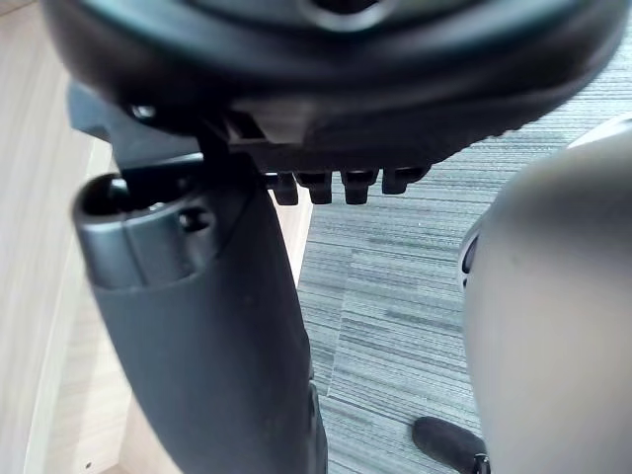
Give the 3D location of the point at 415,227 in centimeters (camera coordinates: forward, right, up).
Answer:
(61.8, 19.2, 2.7)

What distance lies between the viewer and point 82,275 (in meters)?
0.28

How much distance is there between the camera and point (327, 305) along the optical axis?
66.1 cm

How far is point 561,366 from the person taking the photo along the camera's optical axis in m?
0.12

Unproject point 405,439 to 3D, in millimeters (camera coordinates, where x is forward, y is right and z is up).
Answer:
(563, 156, -378)

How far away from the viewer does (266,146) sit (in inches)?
2.40

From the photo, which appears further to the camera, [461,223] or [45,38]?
[461,223]

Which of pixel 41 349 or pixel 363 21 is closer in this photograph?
pixel 363 21

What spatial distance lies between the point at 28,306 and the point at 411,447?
2.040ft

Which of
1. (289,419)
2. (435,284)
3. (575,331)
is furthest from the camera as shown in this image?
(435,284)

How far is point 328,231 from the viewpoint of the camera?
27.07 inches

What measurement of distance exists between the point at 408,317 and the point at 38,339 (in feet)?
1.79

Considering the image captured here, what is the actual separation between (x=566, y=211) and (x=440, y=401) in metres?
0.54

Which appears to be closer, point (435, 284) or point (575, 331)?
point (575, 331)

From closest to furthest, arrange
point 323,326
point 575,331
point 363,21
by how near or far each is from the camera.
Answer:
point 363,21, point 575,331, point 323,326

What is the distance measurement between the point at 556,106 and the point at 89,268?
87mm

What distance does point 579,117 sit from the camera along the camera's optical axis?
54.1 centimetres

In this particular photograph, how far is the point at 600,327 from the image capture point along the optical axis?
10.9cm

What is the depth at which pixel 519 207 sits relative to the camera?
5.82 inches

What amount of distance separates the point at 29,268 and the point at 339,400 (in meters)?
0.56

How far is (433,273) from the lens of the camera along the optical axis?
59.1cm

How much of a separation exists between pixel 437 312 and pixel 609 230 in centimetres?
49.8

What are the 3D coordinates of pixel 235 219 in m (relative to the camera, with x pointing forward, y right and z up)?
(0.055, -0.016, 0.004)
